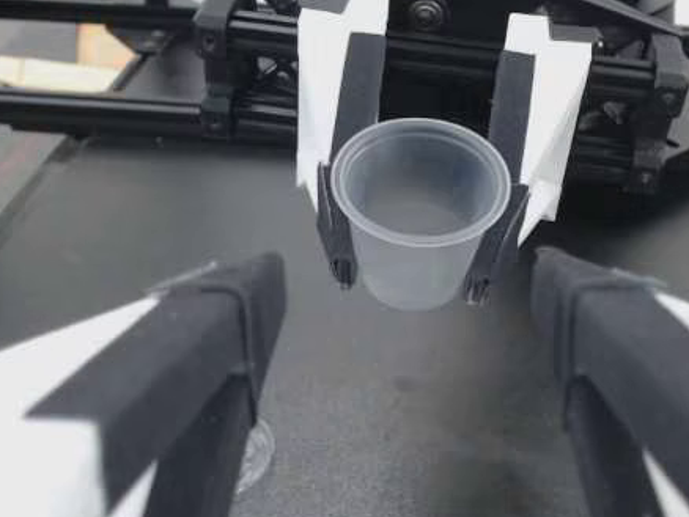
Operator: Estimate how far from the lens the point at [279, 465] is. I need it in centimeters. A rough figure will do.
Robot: approximately 43 centimeters
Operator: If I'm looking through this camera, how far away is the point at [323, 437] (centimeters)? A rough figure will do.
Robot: approximately 45 centimeters
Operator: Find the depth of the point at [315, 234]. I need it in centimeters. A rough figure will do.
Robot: approximately 59 centimeters
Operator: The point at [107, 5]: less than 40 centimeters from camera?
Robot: no
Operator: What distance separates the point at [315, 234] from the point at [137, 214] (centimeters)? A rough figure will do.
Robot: approximately 11 centimeters
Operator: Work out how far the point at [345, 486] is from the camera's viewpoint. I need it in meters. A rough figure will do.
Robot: approximately 0.42 meters
